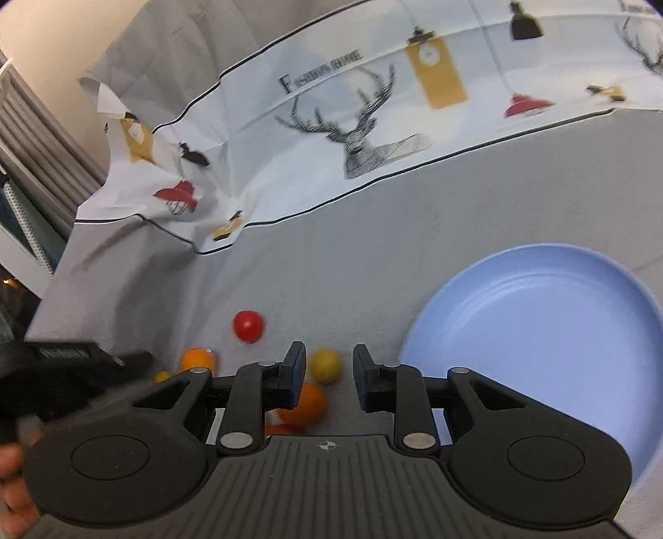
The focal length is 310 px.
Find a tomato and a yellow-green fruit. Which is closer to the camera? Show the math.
Tomato: at (247, 322), depth ≈ 29.4 cm
Yellow-green fruit: at (325, 365), depth ≈ 23.5 cm
Depths: 23.5 < 29.4
Closer: yellow-green fruit
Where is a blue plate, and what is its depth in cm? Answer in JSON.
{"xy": [553, 321], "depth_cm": 17.6}
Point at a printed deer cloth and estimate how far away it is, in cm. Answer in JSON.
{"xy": [373, 90], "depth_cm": 39.8}
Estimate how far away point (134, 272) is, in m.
0.322
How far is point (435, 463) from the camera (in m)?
0.050
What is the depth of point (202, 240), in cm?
45.2
